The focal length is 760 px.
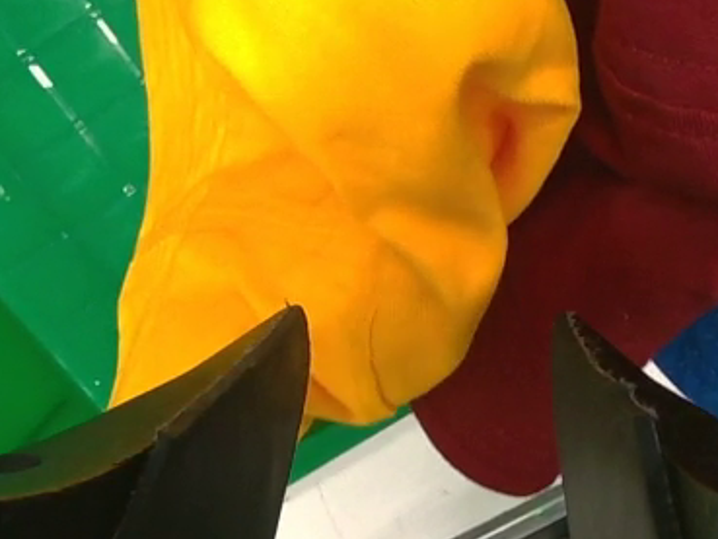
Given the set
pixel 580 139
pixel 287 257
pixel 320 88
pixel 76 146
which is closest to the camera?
pixel 320 88

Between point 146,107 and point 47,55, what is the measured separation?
3.4cm

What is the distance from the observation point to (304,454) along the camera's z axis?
0.24 meters

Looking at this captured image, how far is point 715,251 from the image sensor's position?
132 mm

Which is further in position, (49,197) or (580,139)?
(49,197)

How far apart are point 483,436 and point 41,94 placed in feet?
0.60

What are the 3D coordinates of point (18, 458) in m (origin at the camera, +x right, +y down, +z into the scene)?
(-0.035, 0.020, 0.085)

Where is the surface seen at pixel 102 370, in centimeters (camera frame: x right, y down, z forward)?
(-9.2, 3.7, 29.3)

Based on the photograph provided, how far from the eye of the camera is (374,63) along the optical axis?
11.4 cm

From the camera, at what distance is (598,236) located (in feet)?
0.49

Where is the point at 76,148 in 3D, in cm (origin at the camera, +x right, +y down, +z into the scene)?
(-9.3, -4.1, 26.7)

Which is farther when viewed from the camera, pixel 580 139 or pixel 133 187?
pixel 133 187

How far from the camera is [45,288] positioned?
0.927 ft

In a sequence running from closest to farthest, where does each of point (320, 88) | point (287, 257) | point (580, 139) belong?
point (320, 88)
point (580, 139)
point (287, 257)

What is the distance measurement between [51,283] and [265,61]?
0.618ft

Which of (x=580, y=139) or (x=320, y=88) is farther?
(x=580, y=139)

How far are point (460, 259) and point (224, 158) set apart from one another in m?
0.10

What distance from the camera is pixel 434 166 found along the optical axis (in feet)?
0.40

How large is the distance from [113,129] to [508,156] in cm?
17.2

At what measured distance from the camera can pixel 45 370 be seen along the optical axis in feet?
0.93

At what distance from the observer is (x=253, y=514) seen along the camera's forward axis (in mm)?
115

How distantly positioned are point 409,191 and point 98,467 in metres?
0.07

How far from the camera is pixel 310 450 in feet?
0.78
